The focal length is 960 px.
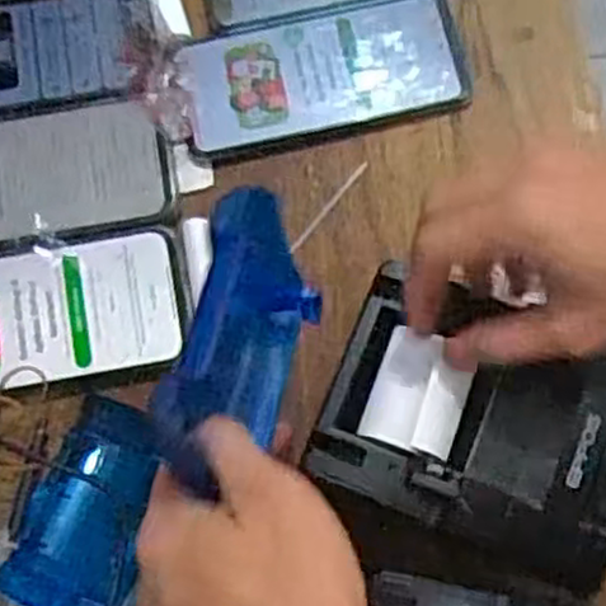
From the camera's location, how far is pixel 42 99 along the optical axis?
0.557 m

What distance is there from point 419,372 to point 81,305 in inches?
7.61

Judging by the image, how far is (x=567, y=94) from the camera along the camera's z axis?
56.0cm

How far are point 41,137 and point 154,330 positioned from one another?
128 millimetres

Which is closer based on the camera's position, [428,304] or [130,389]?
[428,304]

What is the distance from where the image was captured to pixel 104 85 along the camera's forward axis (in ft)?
1.843

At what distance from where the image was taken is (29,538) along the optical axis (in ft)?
1.593

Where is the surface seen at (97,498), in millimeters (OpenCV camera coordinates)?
(-105, 100, 490)

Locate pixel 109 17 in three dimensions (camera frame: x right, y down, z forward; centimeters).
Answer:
(-11.3, -16.7, 56.3)

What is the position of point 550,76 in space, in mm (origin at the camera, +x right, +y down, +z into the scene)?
(145, -133, 562)

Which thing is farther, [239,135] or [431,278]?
[239,135]

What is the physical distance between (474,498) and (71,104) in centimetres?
32.0

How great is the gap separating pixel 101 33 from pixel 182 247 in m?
0.139

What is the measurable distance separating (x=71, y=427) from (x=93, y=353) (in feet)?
0.134

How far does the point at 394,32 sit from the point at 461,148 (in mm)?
79

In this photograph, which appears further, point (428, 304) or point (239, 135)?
point (239, 135)

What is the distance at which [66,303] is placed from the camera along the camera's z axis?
20.59 inches

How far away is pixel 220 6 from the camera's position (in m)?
0.569

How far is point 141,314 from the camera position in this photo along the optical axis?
0.520 meters

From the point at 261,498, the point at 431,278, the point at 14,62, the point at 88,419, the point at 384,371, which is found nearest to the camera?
the point at 261,498

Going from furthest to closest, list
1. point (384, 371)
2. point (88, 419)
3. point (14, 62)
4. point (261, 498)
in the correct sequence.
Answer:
point (14, 62) > point (88, 419) > point (384, 371) > point (261, 498)

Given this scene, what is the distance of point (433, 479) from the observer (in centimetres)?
43.2

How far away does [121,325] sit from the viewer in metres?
0.518
